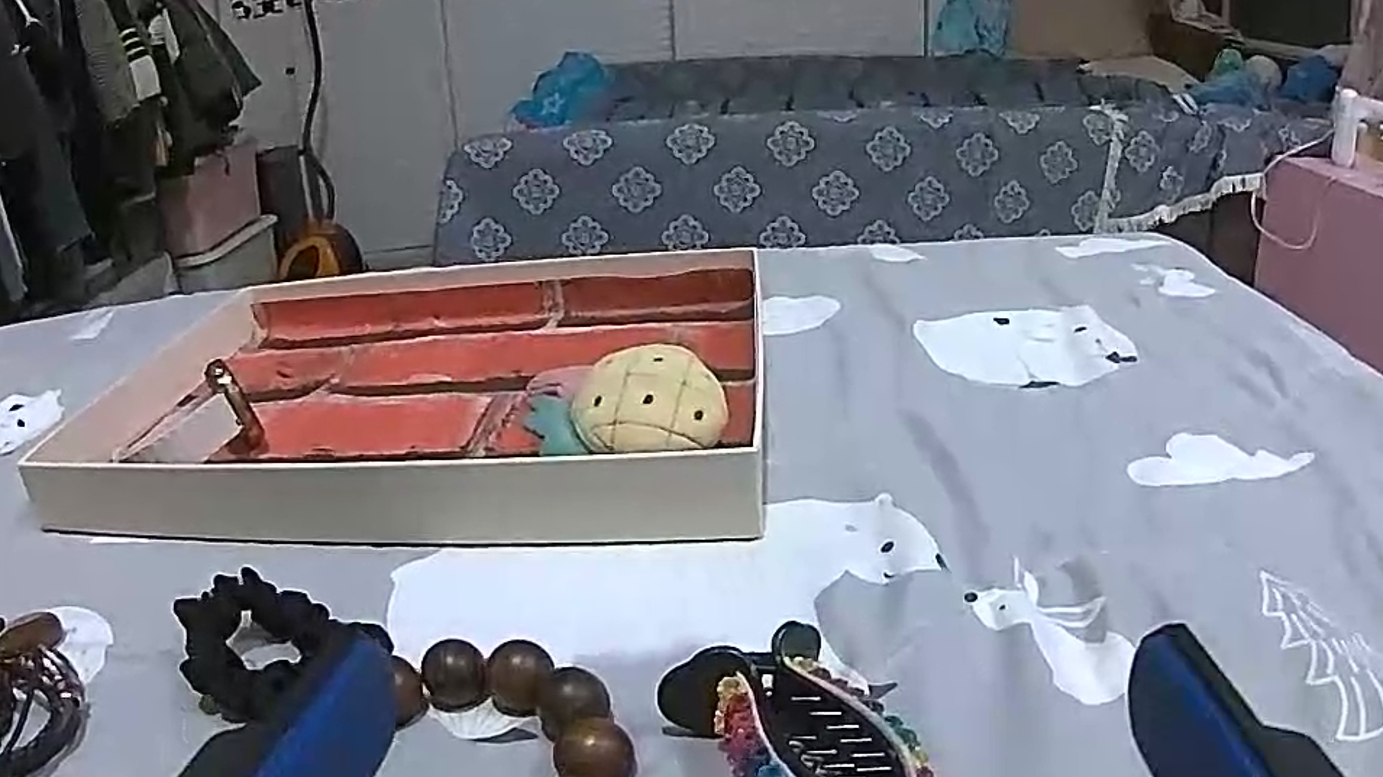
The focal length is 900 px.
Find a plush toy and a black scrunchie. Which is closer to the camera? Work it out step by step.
Plush toy: pixel (646, 398), depth ~ 32.1 cm
Black scrunchie: pixel (244, 692), depth ~ 21.4 cm
Depths: 21.4 < 32.1
Closer to the camera: black scrunchie
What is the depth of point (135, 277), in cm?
214.3
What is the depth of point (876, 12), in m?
3.34
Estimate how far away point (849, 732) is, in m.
0.19
